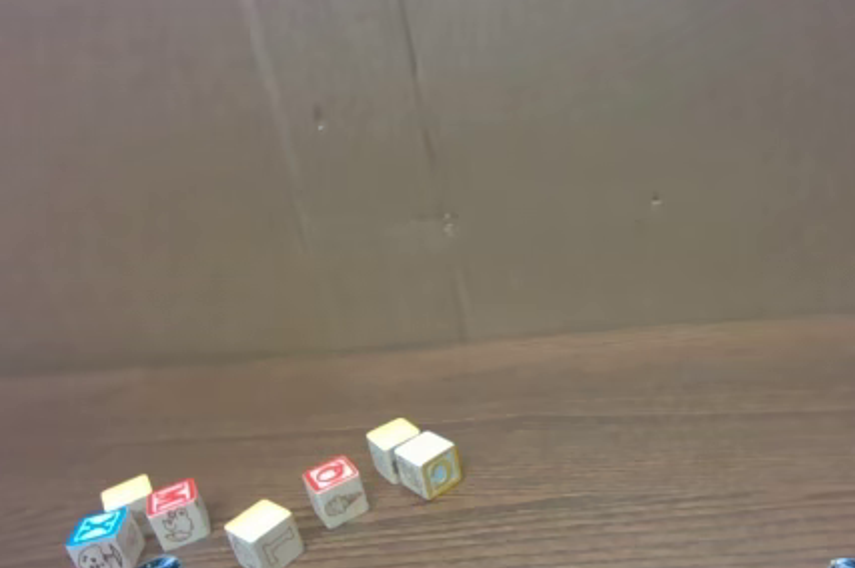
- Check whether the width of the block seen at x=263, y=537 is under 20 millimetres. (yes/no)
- no
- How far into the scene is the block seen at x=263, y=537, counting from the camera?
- 376 millimetres
